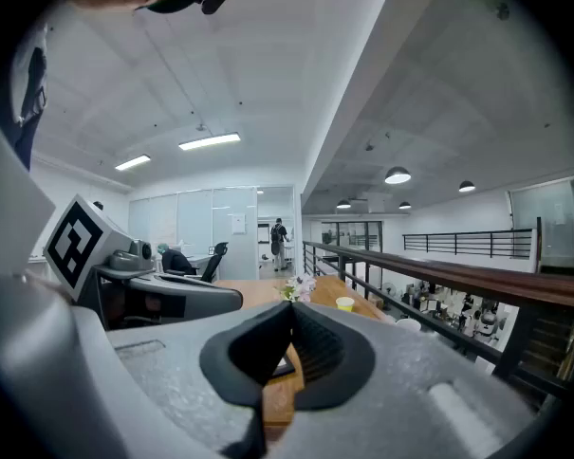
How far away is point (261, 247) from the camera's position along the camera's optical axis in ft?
15.103

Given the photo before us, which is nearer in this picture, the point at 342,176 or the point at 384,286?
the point at 342,176

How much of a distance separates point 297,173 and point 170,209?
3526 mm

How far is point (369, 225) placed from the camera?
638.5 centimetres

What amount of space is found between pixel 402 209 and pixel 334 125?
621.1cm

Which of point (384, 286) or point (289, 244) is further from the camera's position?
point (384, 286)

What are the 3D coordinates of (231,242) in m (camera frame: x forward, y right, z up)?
(3.331, -1.327, -0.307)

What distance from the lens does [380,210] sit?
205.19 inches

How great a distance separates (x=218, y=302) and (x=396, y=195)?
707.3 centimetres

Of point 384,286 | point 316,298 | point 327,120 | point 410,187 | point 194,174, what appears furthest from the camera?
point 384,286

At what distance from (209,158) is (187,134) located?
0.834 m

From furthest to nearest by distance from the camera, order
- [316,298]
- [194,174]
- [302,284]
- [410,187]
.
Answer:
1. [410,187]
2. [194,174]
3. [316,298]
4. [302,284]

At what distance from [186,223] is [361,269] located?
6981mm

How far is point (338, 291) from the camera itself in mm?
806

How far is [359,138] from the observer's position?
2.851 m

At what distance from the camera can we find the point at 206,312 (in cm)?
10.9

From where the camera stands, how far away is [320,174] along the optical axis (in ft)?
7.733

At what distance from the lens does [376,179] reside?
15.332 ft

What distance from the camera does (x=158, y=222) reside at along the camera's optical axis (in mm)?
3224

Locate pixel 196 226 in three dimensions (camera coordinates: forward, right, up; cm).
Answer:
(330.7, -228.6, 8.8)

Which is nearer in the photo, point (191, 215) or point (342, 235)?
point (191, 215)

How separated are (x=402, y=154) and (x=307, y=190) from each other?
9.934 feet

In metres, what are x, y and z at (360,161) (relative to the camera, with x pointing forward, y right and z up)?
(3.745, 2.153, 2.018)
